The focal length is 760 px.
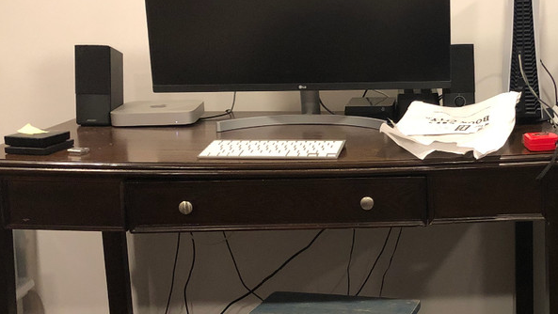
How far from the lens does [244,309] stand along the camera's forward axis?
88.5 inches

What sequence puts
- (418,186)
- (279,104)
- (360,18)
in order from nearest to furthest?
(418,186) → (360,18) → (279,104)

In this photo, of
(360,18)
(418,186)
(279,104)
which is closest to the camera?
(418,186)

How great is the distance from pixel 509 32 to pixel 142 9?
986mm

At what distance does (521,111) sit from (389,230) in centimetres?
59

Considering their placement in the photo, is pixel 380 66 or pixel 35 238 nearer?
pixel 380 66

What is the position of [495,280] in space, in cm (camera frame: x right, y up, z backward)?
(61, -35, -214)

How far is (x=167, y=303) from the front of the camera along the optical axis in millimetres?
2278

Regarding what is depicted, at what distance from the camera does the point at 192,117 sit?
6.17 ft

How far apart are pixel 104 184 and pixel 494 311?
4.02 ft

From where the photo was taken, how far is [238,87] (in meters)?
1.81

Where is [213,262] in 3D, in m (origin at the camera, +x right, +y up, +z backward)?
(-0.19, -0.31, -2.23)

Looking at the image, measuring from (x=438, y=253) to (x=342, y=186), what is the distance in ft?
2.55

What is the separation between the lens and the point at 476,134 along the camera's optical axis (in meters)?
1.48

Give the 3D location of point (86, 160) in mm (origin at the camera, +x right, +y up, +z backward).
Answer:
(-384, -7, -1515)

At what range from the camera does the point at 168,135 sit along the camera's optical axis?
1766 mm

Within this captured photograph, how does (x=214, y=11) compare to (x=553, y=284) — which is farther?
(x=214, y=11)

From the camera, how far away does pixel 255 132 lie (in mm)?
1766

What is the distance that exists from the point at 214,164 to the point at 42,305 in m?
1.15

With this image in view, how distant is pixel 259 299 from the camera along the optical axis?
2.24m

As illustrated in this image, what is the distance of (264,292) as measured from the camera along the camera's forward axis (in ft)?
7.31

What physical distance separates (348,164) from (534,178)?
36 centimetres
